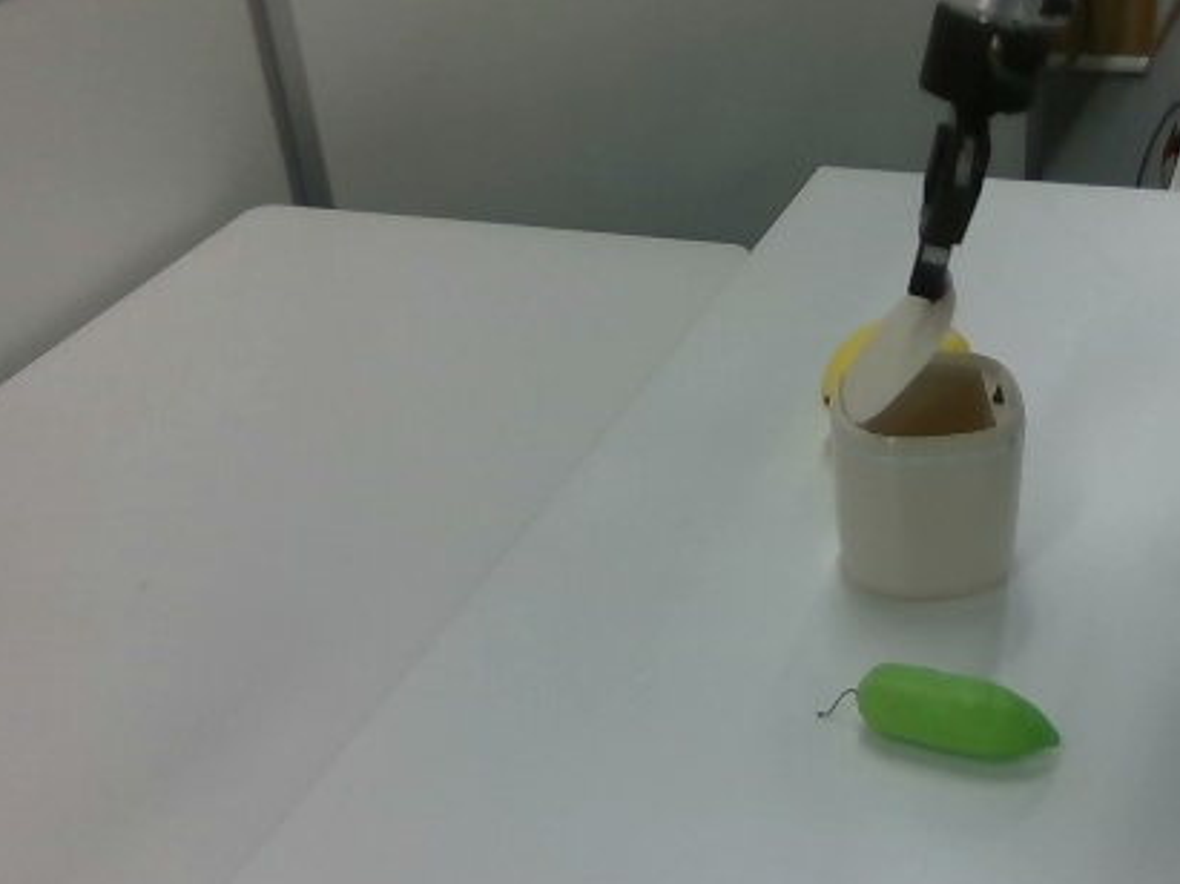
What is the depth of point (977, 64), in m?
1.06
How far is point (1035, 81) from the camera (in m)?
1.08
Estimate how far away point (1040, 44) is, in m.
1.06
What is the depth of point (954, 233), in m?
1.12
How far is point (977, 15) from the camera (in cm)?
105.6
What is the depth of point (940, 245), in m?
1.14
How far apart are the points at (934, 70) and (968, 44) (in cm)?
2.9
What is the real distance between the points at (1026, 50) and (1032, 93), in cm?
3.1
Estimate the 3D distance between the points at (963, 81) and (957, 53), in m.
0.02
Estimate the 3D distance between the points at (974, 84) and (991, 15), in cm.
4.0
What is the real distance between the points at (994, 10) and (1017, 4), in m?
0.01
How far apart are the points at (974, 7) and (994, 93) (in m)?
0.05
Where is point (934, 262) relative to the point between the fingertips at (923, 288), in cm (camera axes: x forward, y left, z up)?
-2.3, -0.5, 1.2
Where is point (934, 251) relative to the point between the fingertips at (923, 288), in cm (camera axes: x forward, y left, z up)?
-2.0, -0.5, 2.0
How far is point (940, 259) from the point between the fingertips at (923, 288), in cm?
2.9
